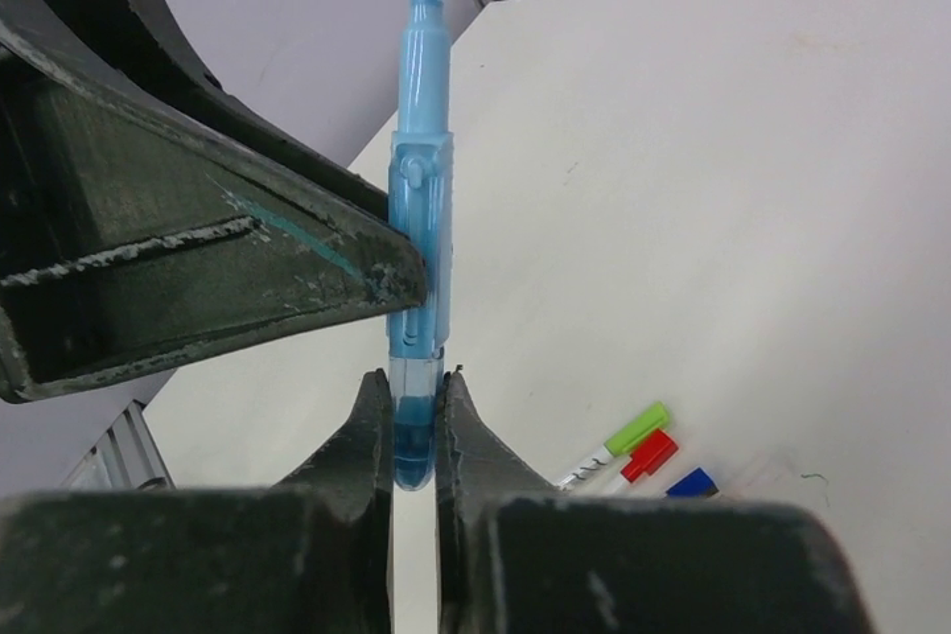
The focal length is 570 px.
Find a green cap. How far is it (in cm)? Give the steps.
Location: (654, 419)
Edges: (611, 452), (666, 409)
Span in pixels = √((666 - 611)² + (452 - 409)²) = 70 px
True span ≈ 4.0 cm
Distance from the camera = focal length · true span / span in pixels = 570 · 4.0 / 70 = 32.6 cm
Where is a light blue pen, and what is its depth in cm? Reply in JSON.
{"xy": [420, 172], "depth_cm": 11.2}
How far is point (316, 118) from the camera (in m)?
0.73
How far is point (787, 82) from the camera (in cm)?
41.7
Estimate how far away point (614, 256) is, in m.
0.42
